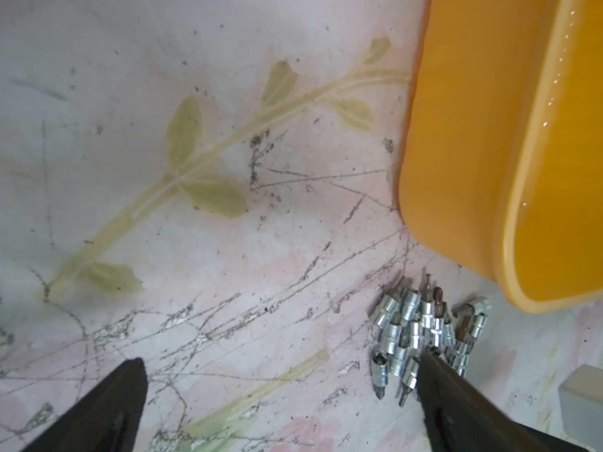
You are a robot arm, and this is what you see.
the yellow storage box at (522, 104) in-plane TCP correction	8.3 cm to the right / 7.4 cm up
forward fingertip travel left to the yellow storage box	4.2 cm
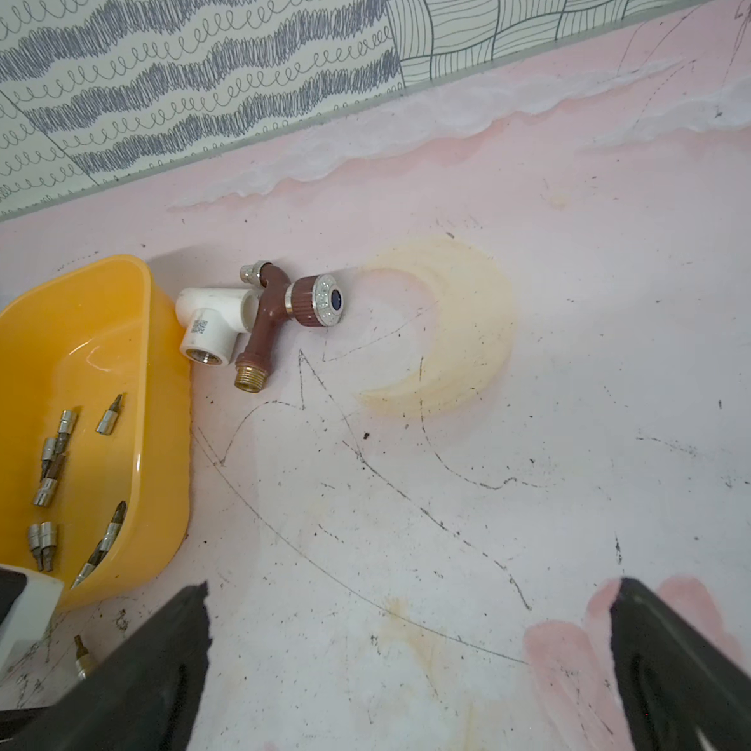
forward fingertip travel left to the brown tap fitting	24.3 cm
